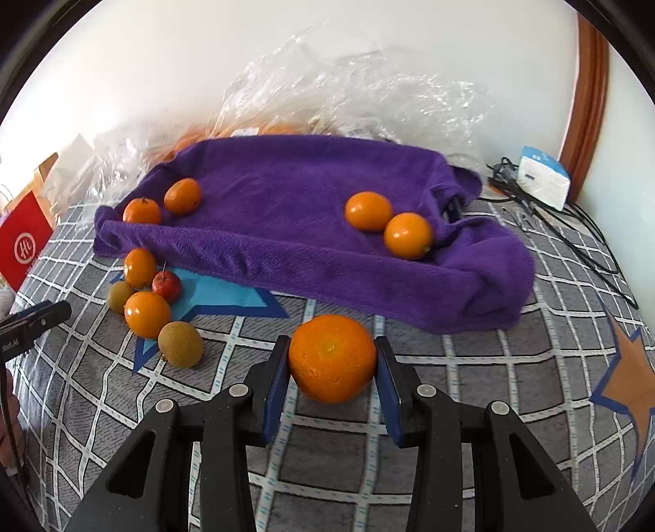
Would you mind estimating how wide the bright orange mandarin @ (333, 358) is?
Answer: 1.4 in
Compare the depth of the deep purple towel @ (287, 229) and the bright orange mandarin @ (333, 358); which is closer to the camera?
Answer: the bright orange mandarin
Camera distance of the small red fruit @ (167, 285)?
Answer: 5.8 in
